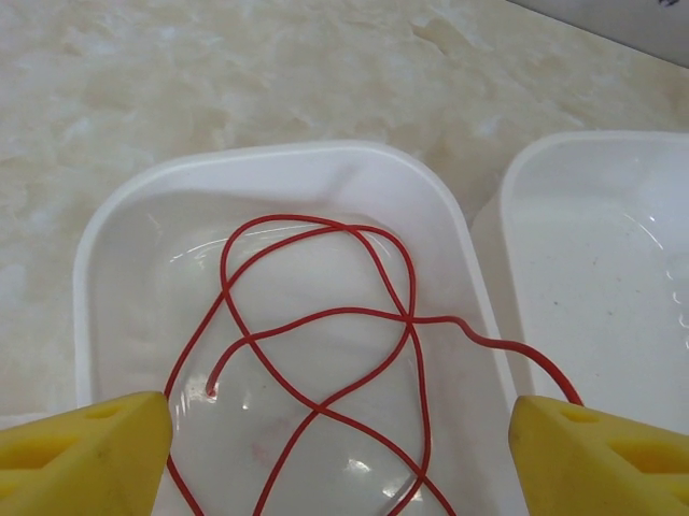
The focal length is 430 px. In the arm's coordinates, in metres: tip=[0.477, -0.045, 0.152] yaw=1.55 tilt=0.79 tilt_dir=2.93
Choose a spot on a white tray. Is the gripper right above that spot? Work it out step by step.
White tray: pixel (582, 235)
Where the gripper would land: (291, 405)
Error right in the image ≈ 0.181 m
Error up in the image ≈ 0.104 m
Image right, in the arm's axes = (cos(yaw), sin(yaw)) = (cos(1.55), sin(1.55)) = (0.021, 1.000)
Image up, in the arm's axes = (-sin(yaw), cos(yaw)) = (-1.000, 0.021)
Move = error right × image right + error up × image up = 0.181 × (0.021, 1.000) + 0.104 × (-1.000, 0.021) = (-0.100, 0.183) m
New position = tip + move = (0.477, -0.045) + (-0.100, 0.183) = (0.377, 0.138) m
Length of the move = √((-0.100)² + 0.183²) = 0.209 m
Lined up (within 0.02 m)? 0.209 ≥ 0.02, so no
